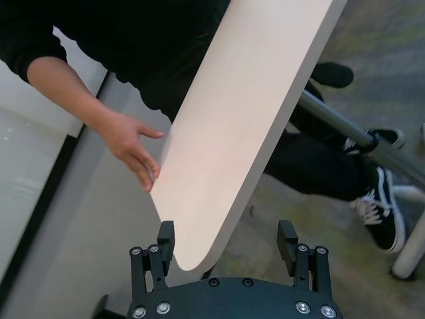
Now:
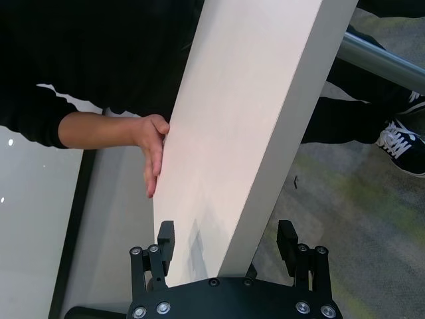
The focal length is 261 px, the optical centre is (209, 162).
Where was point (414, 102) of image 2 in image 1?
[347, 150]
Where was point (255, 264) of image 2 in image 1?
hidden
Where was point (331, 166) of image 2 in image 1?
[283, 198]
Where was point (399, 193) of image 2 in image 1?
[335, 221]
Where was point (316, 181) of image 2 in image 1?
[270, 210]
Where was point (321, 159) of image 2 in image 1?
[275, 191]
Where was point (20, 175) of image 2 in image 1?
out of view
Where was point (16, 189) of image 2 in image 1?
out of view
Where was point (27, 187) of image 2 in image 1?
out of view
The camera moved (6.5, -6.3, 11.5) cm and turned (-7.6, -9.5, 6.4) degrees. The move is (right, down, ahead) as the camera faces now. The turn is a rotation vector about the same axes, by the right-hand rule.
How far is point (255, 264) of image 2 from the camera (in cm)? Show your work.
In image 1: hidden, so can't triangulate
Estimated depth ≈ 155.3 cm
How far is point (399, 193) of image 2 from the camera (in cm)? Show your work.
In image 1: (335, 221)
Lens distortion: small
Corrected for the turn = (335, 221) rotated by (7.6, 9.5, -6.4) degrees = (395, 172)
Parallax in y = 172 − 193 = -21 px
Pixels from centre = 172 − 162 = 10 px
Depth = (focal length × move down − pixels from centre × move ahead) / parallax = (261 × (-6.3) − 10 × 11.5) / (-21) = (-1644.3 − 115) / (-21) = -1759.3 / (-21) = 83.8 cm
